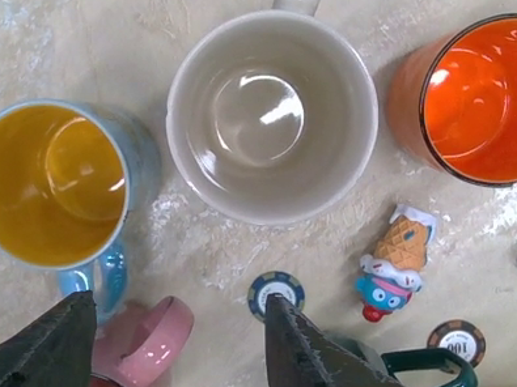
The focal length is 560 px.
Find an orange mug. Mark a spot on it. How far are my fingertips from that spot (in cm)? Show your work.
Where the fingertips would meet: at (178, 305), depth ≈ 14.8 cm
Orange mug: at (491, 89), depth ≈ 36.0 cm
Forward = object depth - fingertip depth = 36.0 - 14.8 = 21.2 cm
Right of the fingertips ≈ 19.0 cm
Down from the fingertips ≈ -10.4 cm
Distance = √(forward² + right² + down²) = √(21.2² + 19.0² + (-10.4)²) = 30.3 cm
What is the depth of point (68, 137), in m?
0.374
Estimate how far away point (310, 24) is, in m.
0.236
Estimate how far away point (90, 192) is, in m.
0.385
